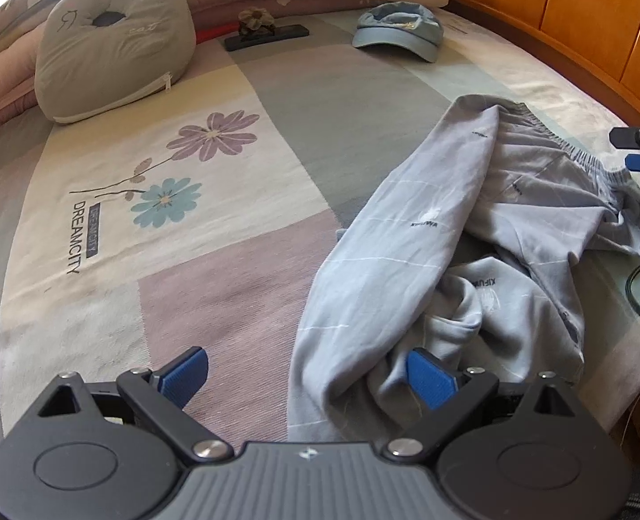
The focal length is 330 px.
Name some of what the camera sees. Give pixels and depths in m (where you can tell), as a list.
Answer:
- grey trousers [405, 249]: 0.198 m
- bed [204, 257]: 0.253 m
- grey cushion [107, 48]: 0.373 m
- wooden headboard [578, 22]
- blue cap [400, 26]: 0.479 m

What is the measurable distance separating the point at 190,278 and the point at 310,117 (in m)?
0.233

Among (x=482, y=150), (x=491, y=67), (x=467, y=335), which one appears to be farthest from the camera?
(x=491, y=67)

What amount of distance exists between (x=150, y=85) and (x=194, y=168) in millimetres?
243

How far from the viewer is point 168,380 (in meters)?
0.101

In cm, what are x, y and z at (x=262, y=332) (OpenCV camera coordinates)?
(-3.9, 4.8, 21.7)

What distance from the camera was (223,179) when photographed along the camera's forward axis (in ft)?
0.999

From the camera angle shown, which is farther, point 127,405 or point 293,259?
point 293,259

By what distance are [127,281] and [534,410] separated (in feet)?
0.907

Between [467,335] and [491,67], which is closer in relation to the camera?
[467,335]

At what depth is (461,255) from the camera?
0.247 meters

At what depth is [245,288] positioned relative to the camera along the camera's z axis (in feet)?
0.778

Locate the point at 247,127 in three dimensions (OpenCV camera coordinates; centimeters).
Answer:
(-8.2, -15.3, 35.4)

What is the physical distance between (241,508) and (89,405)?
0.055 m

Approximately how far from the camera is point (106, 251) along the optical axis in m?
0.257

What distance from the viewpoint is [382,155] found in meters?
0.318

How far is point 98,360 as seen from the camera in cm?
19.9

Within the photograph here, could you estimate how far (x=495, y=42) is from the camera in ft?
1.982
